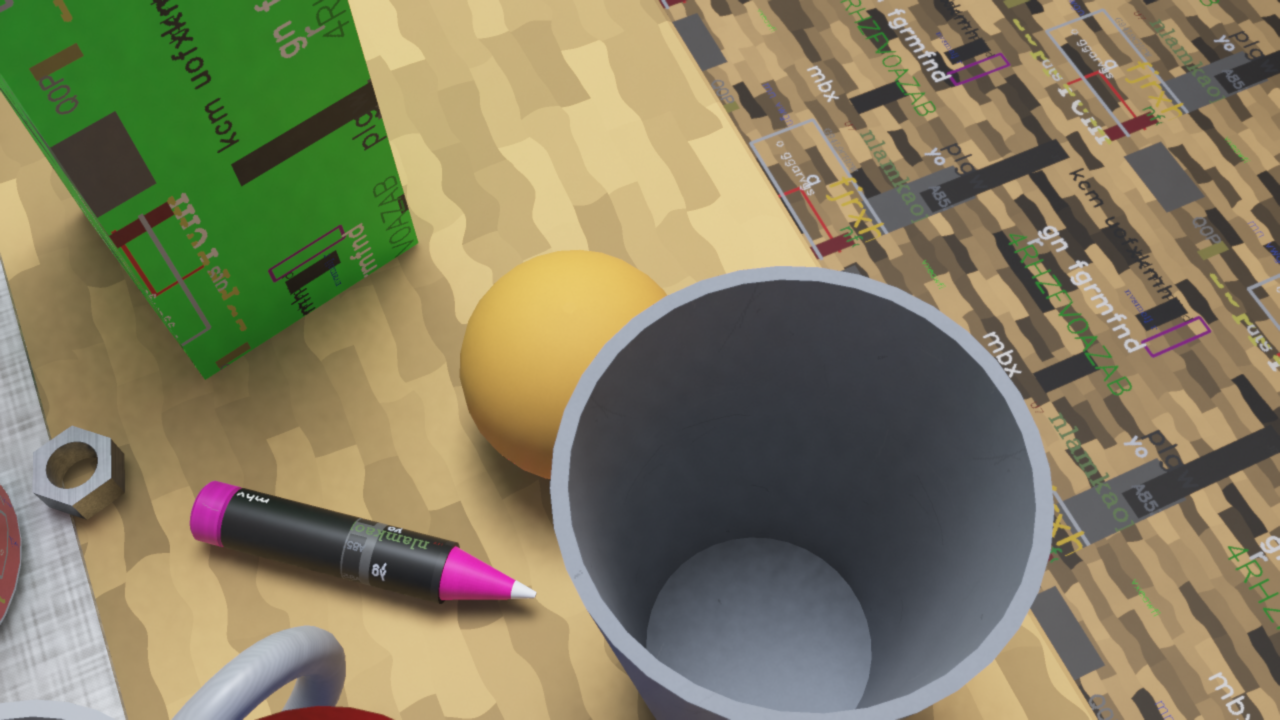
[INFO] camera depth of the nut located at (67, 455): 337 mm.
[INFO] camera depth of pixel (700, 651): 314 mm.
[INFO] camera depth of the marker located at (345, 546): 316 mm.
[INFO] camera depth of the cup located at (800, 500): 309 mm.
